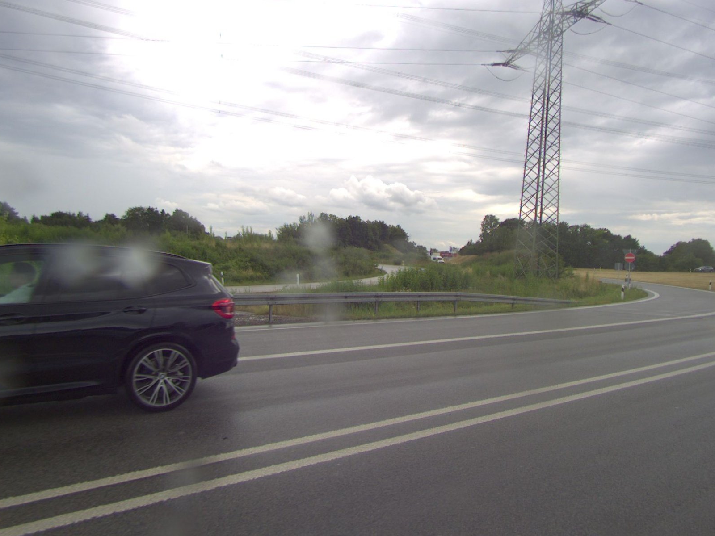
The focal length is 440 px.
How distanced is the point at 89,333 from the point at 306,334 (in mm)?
2419

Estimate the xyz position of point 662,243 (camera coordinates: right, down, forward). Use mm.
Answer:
(24796, -1898, 36841)

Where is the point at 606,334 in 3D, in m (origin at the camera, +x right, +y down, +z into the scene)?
(6.15, 1.58, 11.11)

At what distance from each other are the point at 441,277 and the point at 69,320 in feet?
84.3

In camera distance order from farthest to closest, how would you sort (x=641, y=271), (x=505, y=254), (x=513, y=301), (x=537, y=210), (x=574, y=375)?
(x=505, y=254) > (x=537, y=210) > (x=641, y=271) > (x=513, y=301) > (x=574, y=375)

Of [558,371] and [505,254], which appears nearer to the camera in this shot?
[558,371]

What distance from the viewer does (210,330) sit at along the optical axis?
4.66 meters

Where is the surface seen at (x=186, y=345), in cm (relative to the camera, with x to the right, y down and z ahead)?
(-176, 77, 445)

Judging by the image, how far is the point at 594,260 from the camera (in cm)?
3935

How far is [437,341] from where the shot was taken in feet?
30.8

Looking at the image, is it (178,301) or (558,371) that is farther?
(558,371)

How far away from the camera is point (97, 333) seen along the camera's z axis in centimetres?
409

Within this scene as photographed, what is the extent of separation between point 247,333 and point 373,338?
468cm

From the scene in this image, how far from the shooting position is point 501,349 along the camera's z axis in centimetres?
863

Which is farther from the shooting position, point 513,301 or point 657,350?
point 513,301

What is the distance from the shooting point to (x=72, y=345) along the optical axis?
3.97 m

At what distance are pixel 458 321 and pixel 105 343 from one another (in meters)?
10.6

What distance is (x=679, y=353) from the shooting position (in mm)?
8740

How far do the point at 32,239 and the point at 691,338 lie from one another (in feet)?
127

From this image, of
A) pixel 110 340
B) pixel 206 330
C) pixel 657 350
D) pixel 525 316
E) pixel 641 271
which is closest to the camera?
pixel 110 340

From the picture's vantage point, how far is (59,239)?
3258 cm

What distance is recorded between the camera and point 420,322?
1273 centimetres

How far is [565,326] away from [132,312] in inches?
458
